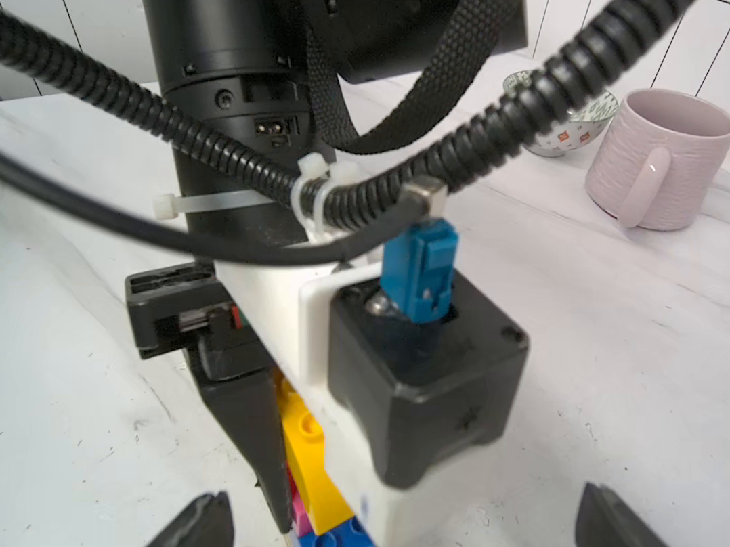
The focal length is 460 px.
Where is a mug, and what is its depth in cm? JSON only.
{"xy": [670, 135], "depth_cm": 35.8}
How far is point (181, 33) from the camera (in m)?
0.136
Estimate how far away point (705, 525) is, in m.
0.239
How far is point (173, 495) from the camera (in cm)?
22.7
